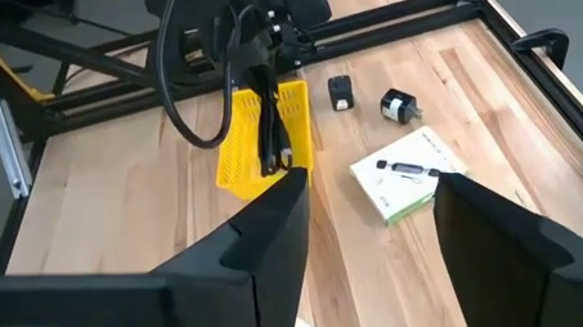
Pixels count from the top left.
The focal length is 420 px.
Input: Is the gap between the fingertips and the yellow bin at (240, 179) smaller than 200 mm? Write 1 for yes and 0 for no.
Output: 0
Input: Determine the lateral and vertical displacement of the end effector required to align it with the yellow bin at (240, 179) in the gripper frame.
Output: 128 mm to the left, 193 mm down
